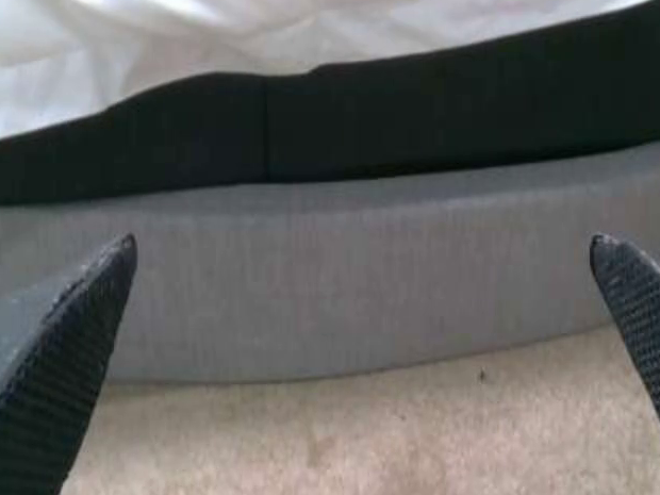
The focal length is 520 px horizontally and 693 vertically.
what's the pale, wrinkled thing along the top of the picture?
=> it's white fabric that looks like a bed sheet.
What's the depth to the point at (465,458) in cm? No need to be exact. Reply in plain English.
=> The camera is 57 cm from the point at (465,458).
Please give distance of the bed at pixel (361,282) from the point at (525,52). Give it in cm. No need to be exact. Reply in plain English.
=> ~25 cm
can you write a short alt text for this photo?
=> a gripper's two dark fingers are open in front of what looks like the side of a bed.
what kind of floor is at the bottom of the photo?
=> a beige carpet
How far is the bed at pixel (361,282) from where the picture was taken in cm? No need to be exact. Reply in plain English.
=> Maybe 58 cm.
